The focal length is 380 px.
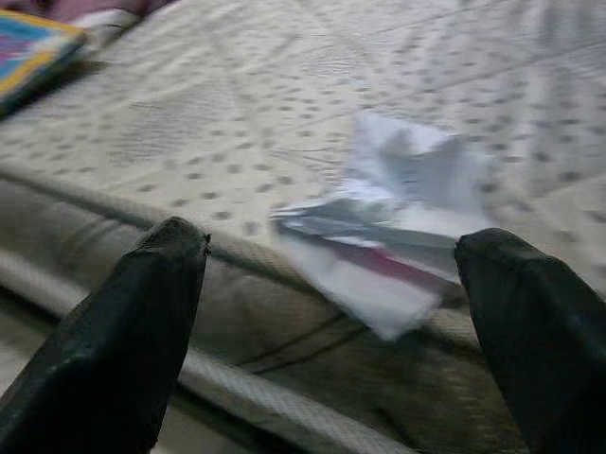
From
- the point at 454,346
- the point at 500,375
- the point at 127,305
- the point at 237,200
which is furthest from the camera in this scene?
the point at 237,200

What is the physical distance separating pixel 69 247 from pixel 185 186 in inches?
3.12

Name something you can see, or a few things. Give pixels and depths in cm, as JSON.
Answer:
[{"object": "wrapper", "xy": [393, 221], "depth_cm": 13.4}]

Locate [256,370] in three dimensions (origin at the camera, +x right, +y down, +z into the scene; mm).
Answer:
(-21, 68, 181)

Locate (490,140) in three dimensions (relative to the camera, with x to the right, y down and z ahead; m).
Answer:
(0.098, -0.044, 0.200)

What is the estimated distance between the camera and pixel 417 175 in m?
0.143

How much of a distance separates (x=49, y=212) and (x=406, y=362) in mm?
214

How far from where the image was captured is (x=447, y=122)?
0.216m

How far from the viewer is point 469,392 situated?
130 mm

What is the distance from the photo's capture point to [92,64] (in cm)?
36.5

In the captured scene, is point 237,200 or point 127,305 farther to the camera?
point 237,200

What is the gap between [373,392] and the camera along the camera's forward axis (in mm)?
150

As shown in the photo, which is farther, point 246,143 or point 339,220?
point 246,143

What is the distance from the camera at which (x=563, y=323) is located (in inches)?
2.45

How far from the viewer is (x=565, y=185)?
17.0 cm

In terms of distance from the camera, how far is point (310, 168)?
0.669 ft

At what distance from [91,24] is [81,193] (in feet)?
0.882

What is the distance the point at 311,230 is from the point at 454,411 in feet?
0.266
